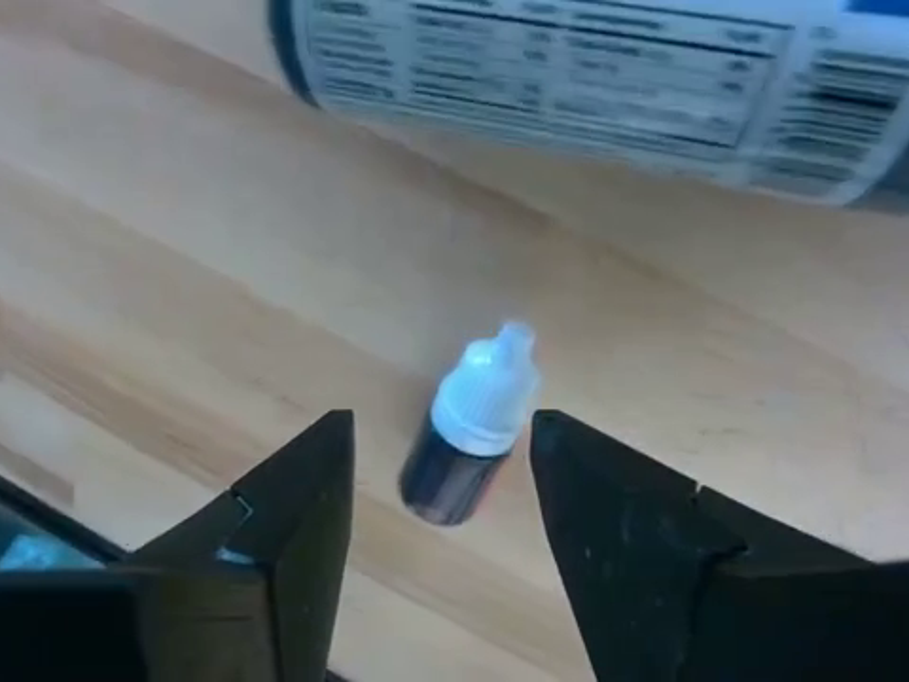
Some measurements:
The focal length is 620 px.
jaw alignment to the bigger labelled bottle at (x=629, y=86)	right by 0.5 in / up by 2.3 in
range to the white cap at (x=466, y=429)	4.4 in
